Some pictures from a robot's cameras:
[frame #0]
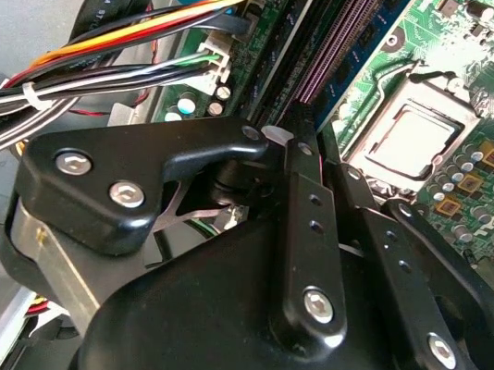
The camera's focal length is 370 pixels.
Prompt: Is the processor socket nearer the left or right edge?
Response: Right.

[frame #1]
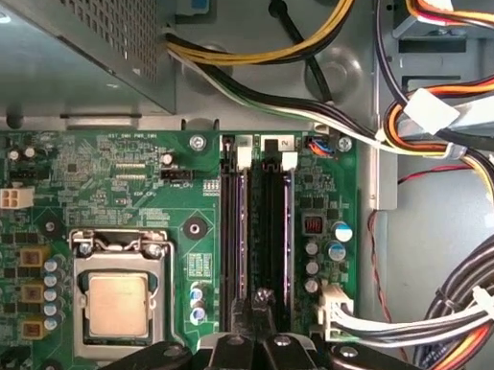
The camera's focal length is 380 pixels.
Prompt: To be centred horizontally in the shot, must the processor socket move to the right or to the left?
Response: Right.

